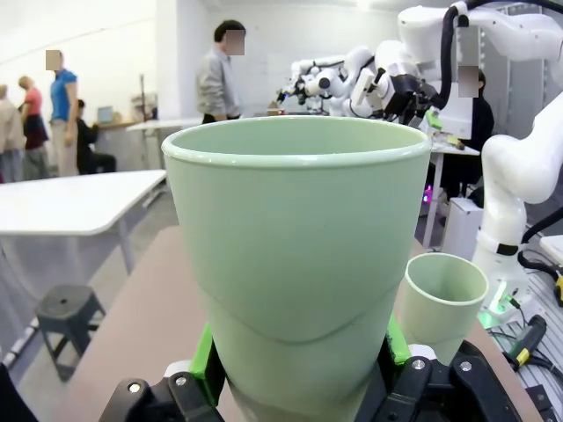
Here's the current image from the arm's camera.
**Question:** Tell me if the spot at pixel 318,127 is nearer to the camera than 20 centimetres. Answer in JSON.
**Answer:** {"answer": true}

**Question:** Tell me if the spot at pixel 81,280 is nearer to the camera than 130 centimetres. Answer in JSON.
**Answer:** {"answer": false}

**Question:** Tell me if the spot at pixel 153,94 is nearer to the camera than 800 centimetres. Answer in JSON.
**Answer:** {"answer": true}

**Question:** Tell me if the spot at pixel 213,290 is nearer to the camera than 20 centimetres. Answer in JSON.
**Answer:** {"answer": true}

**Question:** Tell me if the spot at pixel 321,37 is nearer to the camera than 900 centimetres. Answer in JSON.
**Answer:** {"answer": true}

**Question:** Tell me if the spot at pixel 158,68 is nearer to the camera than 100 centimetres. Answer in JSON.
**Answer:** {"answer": false}

